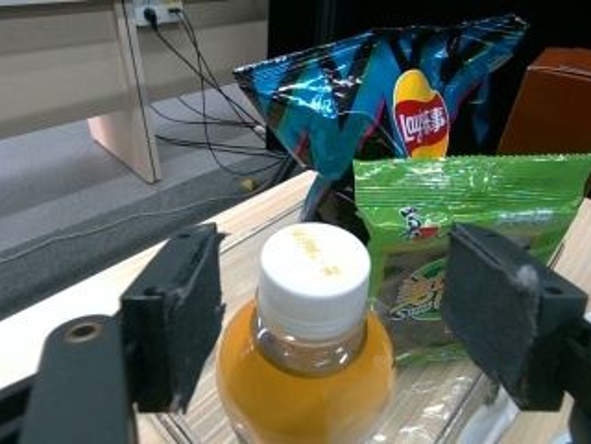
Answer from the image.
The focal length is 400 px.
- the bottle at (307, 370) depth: 0.111 m.
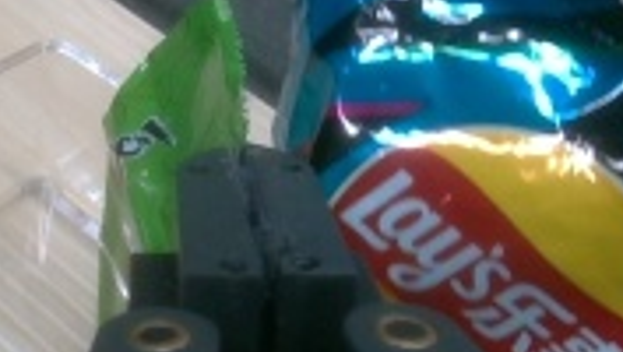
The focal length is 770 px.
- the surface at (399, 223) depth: 0.143 m.
